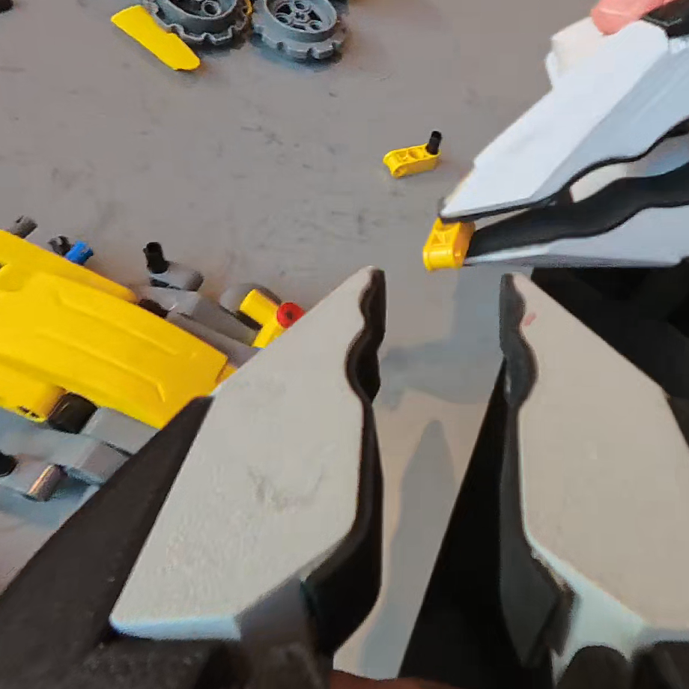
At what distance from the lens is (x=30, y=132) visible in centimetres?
22.6

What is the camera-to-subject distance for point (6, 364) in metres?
0.162

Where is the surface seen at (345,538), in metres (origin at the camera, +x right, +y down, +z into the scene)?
(0.001, 0.023, 0.073)

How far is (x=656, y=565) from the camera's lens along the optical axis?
0.211ft

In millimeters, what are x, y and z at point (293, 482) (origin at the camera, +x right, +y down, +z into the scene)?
(-6, 18, 82)

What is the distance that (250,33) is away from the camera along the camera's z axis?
0.890 feet

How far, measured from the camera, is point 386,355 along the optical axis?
0.674 ft

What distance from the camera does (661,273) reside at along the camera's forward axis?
638 millimetres

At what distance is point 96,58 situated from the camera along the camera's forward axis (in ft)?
0.814

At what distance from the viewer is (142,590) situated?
7.2 centimetres

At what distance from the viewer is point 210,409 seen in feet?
0.315

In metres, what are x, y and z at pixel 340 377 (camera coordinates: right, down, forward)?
(0.000, 0.005, 0.100)
